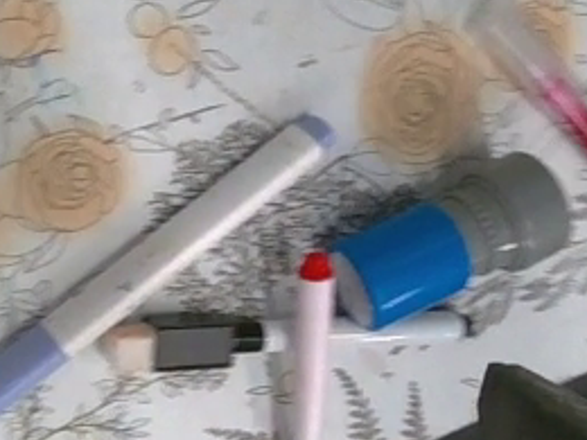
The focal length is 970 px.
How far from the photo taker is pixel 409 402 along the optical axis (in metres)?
0.31

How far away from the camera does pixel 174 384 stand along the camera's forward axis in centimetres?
26.8

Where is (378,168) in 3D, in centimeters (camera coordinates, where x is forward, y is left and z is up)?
(28.5, -2.3, 1.5)

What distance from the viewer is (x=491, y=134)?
30.1 cm

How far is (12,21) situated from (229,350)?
10.1 centimetres

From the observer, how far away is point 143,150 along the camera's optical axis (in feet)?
0.83

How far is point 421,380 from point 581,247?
0.231 ft

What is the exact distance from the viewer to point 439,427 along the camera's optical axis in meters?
0.31

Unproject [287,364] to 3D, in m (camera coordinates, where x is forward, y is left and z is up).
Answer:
(0.283, 0.002, -0.042)

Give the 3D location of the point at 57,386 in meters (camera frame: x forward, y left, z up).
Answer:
(0.252, 0.063, -0.045)

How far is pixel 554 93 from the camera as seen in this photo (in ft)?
0.98

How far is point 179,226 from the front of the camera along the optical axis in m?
0.25

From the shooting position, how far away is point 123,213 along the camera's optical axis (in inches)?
9.93

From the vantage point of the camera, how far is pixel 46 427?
25.3cm
